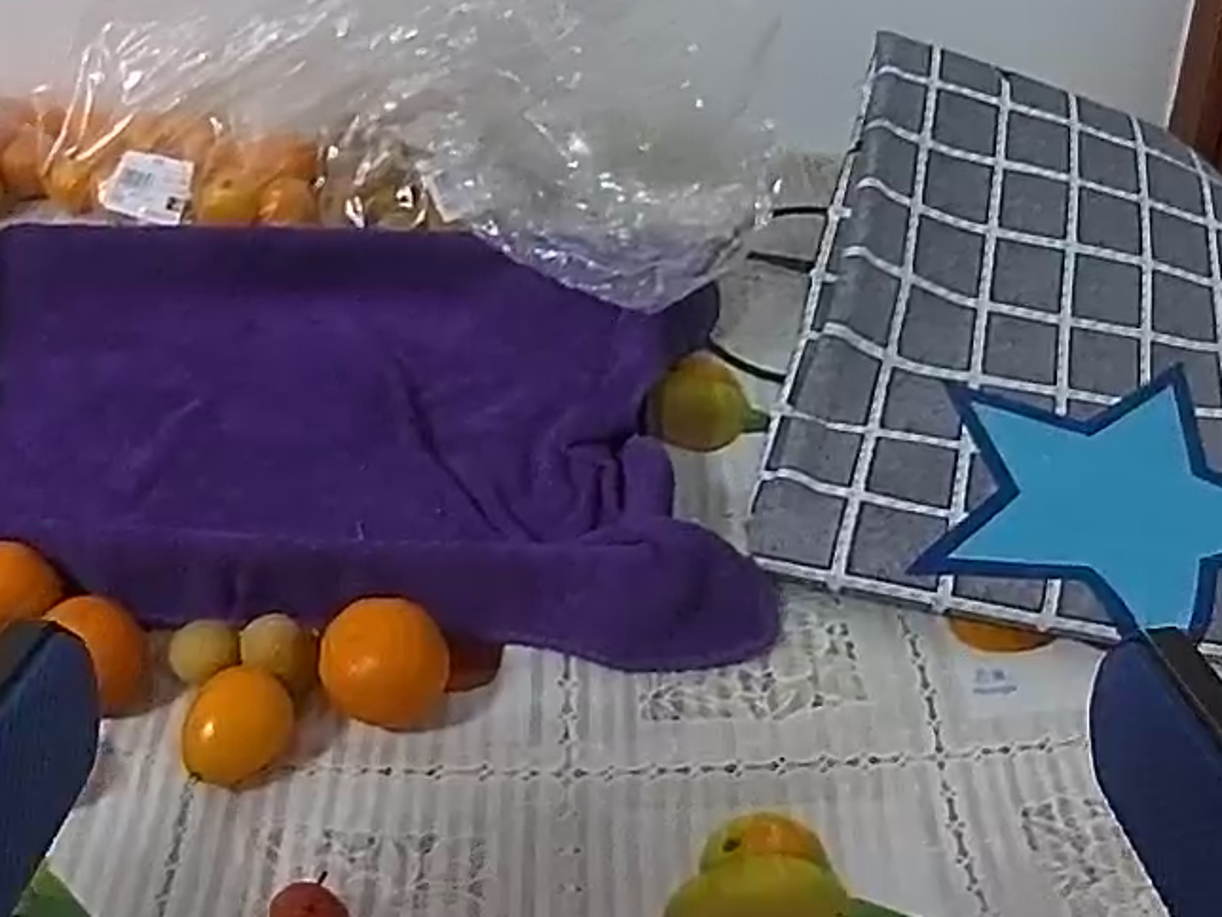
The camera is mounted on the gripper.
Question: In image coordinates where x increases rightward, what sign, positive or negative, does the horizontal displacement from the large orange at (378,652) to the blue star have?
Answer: positive

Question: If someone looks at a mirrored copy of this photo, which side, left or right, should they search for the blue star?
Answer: left

